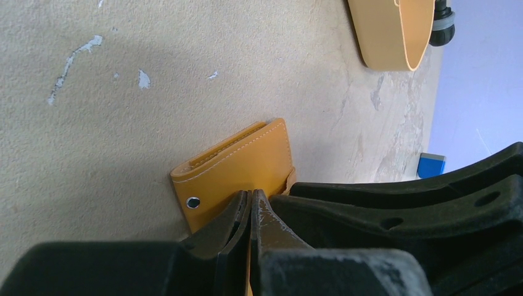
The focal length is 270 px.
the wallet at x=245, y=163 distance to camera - 15cm
